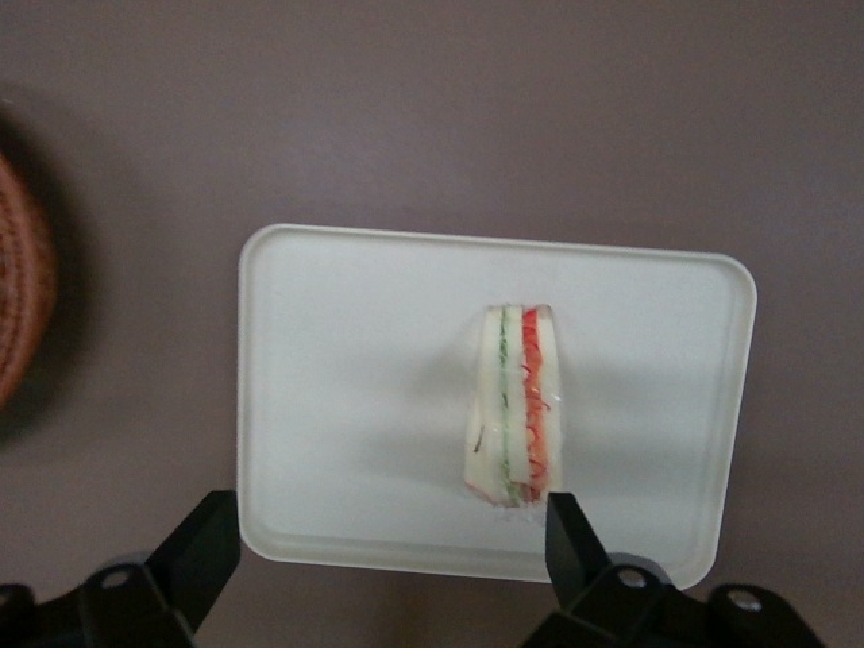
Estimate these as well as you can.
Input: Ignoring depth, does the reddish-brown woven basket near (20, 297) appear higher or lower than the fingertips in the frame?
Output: higher
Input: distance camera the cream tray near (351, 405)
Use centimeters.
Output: approx. 40 cm
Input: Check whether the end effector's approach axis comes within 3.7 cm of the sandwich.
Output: no
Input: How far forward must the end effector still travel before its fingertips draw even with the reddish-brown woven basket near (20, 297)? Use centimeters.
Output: approx. 19 cm
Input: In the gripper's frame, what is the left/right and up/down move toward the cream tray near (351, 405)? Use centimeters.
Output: left by 5 cm, down by 4 cm
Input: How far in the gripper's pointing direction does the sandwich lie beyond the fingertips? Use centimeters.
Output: approx. 17 cm
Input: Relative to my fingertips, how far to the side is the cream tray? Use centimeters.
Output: left by 5 cm
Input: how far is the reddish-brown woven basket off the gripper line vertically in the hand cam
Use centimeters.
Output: up by 4 cm
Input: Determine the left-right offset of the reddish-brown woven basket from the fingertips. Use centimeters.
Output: left by 26 cm
